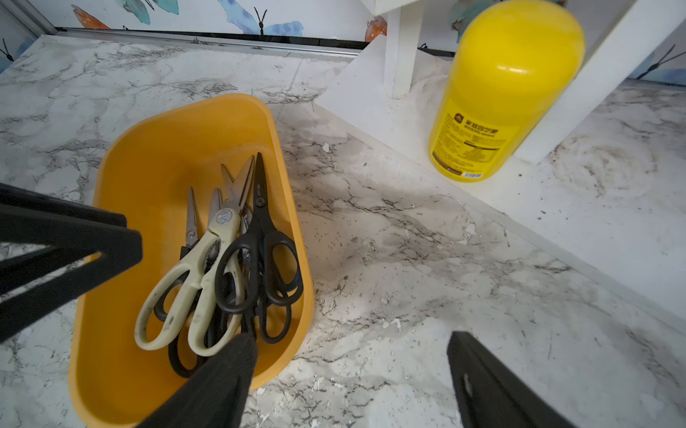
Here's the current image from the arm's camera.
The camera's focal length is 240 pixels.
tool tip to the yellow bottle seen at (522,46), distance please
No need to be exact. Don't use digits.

eighteen centimetres

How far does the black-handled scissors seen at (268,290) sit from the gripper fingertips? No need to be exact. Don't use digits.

eleven centimetres

